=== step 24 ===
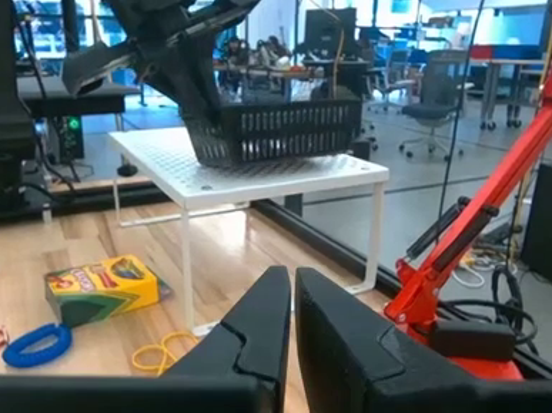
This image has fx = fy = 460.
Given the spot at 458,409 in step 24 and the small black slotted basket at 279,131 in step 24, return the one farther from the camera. the small black slotted basket at 279,131 in step 24
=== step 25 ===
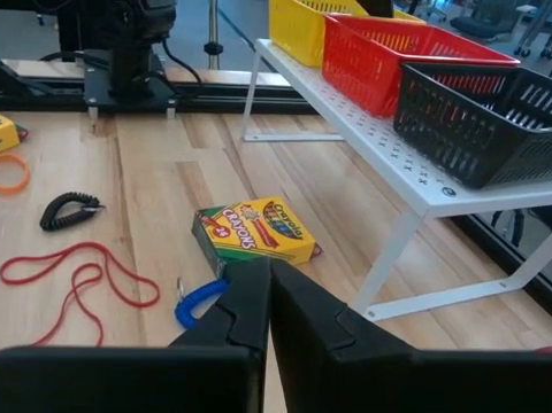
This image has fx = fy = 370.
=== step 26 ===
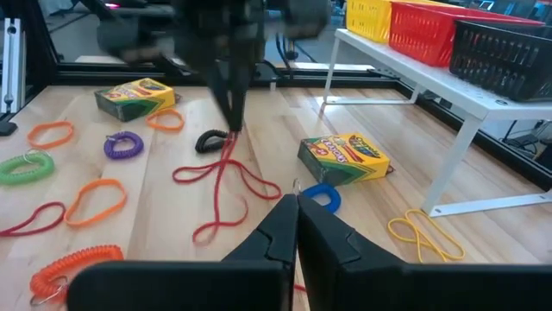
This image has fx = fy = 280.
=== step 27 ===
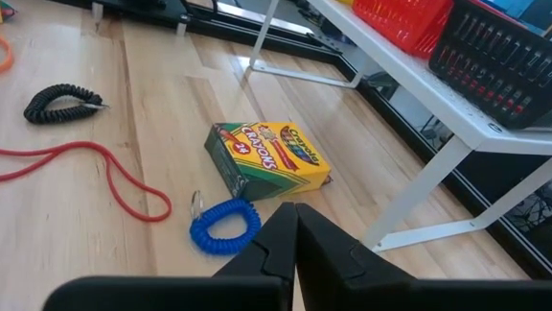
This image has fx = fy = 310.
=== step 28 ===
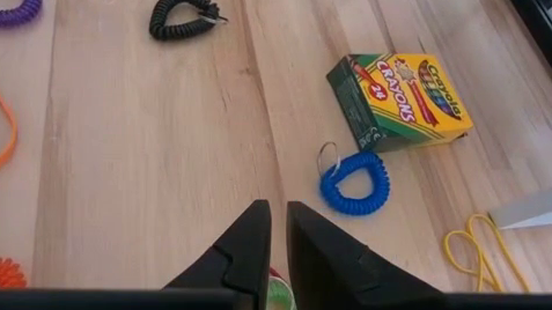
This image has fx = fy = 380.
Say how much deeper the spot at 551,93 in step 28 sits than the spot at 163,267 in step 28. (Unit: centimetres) about 24.6cm
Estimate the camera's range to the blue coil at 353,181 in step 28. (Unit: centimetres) about 26.7cm
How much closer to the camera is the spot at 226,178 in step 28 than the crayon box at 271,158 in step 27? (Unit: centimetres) 4.3cm
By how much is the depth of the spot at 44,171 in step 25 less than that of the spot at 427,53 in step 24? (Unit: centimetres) 377.4cm
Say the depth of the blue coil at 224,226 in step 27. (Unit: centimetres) about 23.2cm
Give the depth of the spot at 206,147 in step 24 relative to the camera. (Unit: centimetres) about 41.3cm
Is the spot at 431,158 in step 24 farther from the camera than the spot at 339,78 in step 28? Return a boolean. true
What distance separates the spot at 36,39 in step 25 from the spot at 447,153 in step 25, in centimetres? about 314.2cm
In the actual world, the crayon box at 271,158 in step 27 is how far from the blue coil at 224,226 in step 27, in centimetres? about 7.2cm
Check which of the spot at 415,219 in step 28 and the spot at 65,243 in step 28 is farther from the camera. the spot at 415,219 in step 28
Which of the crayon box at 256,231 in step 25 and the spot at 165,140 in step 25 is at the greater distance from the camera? the spot at 165,140 in step 25
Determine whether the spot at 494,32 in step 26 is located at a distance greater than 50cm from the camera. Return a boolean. false
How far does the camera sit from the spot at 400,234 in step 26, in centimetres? about 29.2cm
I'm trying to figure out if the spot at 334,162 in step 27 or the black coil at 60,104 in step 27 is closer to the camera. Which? the black coil at 60,104 in step 27
